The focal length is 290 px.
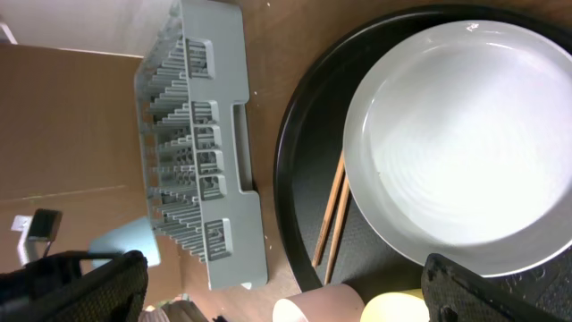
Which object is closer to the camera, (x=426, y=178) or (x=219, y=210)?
(x=426, y=178)

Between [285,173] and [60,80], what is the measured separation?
2.581 ft

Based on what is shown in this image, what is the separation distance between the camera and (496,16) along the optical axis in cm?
18.3

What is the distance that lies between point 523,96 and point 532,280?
124mm

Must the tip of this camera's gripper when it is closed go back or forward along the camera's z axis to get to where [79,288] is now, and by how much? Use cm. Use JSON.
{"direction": "back", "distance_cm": 2.8}

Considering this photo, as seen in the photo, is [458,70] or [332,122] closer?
[458,70]

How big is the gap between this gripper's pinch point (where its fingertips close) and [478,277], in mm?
55

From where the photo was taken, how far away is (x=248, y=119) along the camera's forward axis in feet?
1.659

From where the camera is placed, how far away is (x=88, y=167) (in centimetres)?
85.1

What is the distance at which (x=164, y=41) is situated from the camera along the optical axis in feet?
1.940

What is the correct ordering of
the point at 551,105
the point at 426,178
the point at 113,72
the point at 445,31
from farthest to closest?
the point at 113,72
the point at 426,178
the point at 445,31
the point at 551,105

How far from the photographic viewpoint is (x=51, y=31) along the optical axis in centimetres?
70.9

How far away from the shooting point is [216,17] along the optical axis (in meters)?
0.468

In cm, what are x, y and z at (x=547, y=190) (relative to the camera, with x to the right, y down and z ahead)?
(16.8, 1.9, 18.3)

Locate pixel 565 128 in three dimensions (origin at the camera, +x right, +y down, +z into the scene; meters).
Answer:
(0.169, -0.019, 0.173)

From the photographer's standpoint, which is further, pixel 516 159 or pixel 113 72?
pixel 113 72

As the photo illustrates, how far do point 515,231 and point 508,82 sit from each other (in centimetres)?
10.2

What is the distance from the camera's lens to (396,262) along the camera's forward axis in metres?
0.282

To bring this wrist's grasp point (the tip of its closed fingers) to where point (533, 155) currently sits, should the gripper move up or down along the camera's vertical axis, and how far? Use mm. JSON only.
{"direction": "up", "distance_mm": 38}

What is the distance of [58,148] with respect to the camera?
31.95 inches

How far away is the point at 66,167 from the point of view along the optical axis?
0.822 meters

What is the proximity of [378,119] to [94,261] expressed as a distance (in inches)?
15.76

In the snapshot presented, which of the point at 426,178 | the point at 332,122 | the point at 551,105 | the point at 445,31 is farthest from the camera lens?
the point at 332,122

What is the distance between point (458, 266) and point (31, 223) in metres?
0.488

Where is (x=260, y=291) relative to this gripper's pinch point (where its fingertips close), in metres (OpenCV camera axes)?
(-0.042, 0.207, 0.440)

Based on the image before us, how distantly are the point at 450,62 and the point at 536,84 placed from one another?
0.185ft

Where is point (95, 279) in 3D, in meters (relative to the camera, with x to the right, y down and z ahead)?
(-0.047, 0.030, 0.072)
